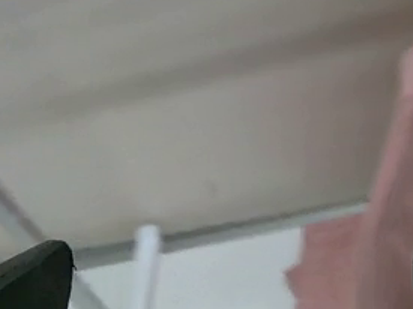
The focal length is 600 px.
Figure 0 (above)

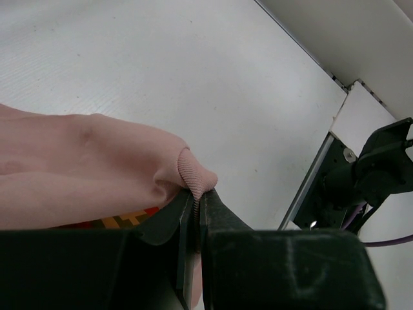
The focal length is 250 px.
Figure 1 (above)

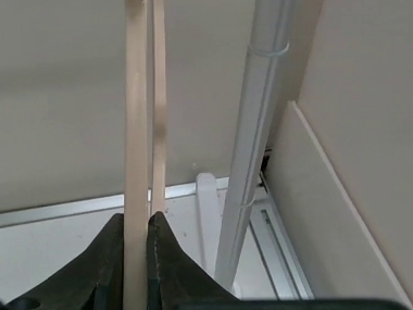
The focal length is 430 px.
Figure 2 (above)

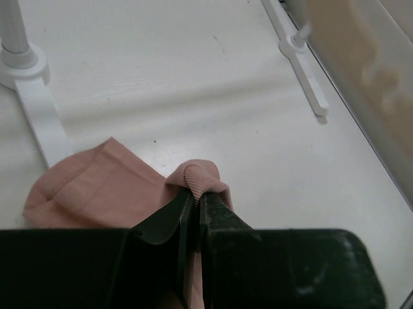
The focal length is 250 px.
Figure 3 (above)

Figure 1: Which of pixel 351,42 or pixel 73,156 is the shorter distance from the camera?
pixel 73,156

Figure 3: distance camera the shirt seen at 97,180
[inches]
11 in

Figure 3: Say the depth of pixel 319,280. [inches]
1 in

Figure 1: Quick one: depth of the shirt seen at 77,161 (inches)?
10 in

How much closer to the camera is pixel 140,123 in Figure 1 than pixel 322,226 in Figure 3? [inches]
4 in

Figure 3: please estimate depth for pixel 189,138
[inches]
15 in

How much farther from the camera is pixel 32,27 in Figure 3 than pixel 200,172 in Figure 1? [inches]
9 in

